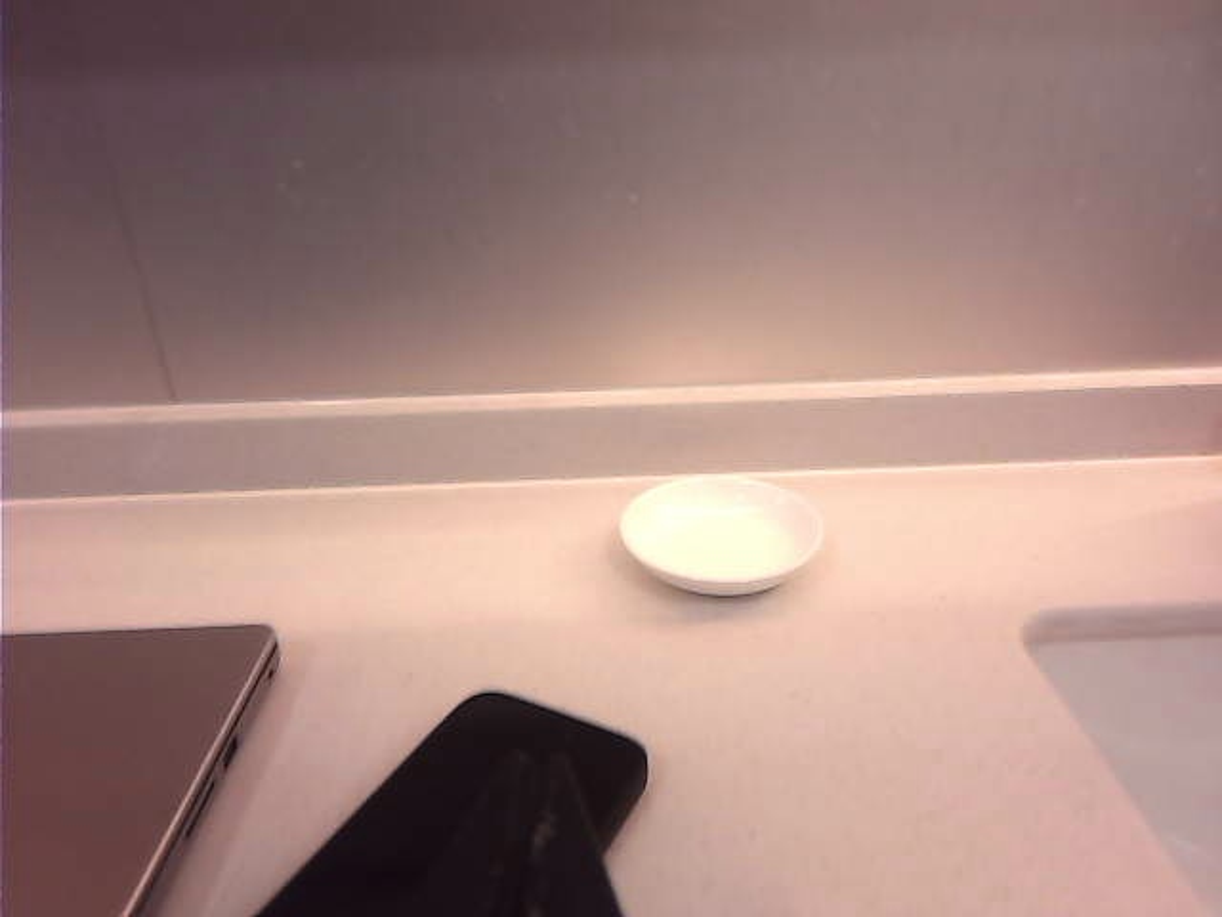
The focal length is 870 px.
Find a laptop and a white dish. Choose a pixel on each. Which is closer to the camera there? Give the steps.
Laptop: at (125, 725), depth ≈ 31.8 cm
White dish: at (715, 535), depth ≈ 45.7 cm
Comparison: 31.8 < 45.7
Closer to the camera: laptop
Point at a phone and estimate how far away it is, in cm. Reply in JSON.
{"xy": [379, 854], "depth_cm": 27.7}
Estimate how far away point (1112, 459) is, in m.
0.533
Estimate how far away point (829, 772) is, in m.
0.317
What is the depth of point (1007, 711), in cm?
34.3
